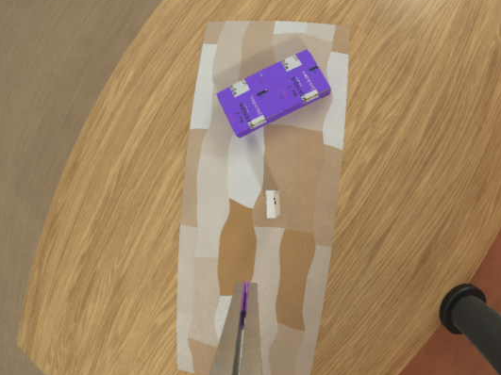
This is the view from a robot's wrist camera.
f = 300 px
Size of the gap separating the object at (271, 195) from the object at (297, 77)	9.6 cm
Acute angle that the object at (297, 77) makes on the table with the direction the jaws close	26 degrees
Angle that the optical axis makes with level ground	79 degrees
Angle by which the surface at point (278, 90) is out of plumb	90 degrees
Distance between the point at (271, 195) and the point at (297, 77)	18.4 cm
